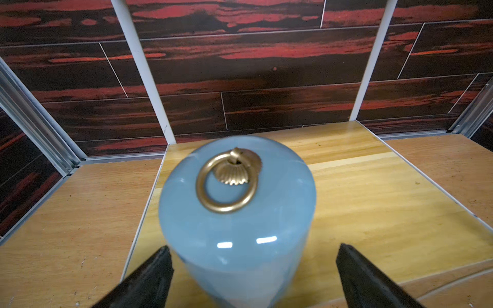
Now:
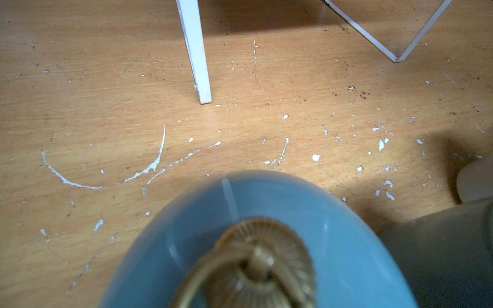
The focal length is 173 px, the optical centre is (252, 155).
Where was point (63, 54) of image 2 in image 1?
[97, 280]
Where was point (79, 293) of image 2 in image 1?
out of view
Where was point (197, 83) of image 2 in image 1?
out of view
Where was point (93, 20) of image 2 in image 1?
[132, 229]
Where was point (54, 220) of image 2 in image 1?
out of view
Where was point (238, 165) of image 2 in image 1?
out of view
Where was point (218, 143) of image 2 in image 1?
out of view
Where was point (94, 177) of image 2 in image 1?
out of view
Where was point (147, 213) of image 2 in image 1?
out of view
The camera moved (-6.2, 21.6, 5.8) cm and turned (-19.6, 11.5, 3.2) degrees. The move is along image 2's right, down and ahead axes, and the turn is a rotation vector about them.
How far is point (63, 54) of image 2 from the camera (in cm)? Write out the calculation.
In image 1: (97, 280)
Lens distortion: small, but non-square pixels can throw off triangulation
Depth ~ 20.5 cm
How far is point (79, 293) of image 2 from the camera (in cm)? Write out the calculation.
In image 1: out of view, so can't triangulate
Depth ~ 10.3 cm
